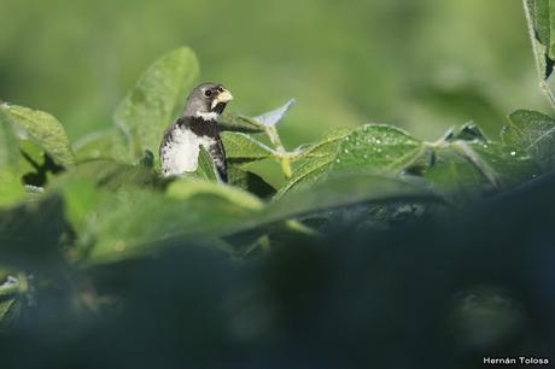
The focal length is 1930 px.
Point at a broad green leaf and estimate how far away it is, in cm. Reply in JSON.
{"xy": [346, 193], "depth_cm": 95.5}
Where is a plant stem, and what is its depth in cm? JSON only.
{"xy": [280, 150], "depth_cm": 129.7}
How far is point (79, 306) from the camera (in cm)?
91.6
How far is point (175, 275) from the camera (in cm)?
89.7
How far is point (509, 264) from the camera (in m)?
0.90
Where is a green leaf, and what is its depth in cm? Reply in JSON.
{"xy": [164, 218], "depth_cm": 94.6}
